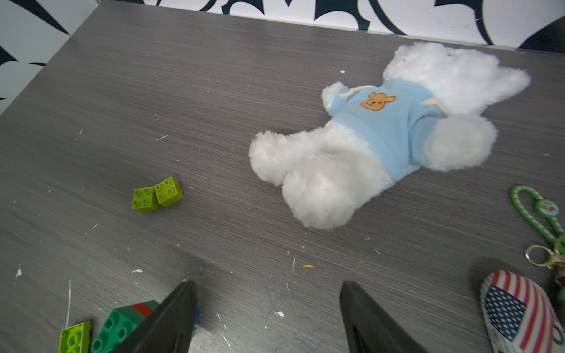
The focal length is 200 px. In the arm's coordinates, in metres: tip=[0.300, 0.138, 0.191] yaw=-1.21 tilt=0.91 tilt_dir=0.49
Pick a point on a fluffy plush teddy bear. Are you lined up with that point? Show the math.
Fluffy plush teddy bear: pixel (409, 124)
Spot straight below the gripper: (294, 281)
Gap right in the picture ≈ 0.132 m
Gap up in the picture ≈ 0.144 m
Picture right, in the arm's axes = (cos(yaw), sin(yaw)) = (cos(-1.21), sin(-1.21)) = (0.353, -0.936)
Picture up, in the arm's axes = (-sin(yaw), cos(yaw)) = (0.936, 0.353)
Move = gap right × picture right + gap up × picture up = 0.132 × (0.353, -0.936) + 0.144 × (0.936, 0.353) = (0.181, -0.073) m
Target = tip + move = (0.300, 0.138) + (0.181, -0.073) = (0.481, 0.065) m
Length of the move = √(0.181² + (-0.073)²) = 0.195 m
Lined up (within 0.02 m)? 0.195 ≥ 0.02, so no
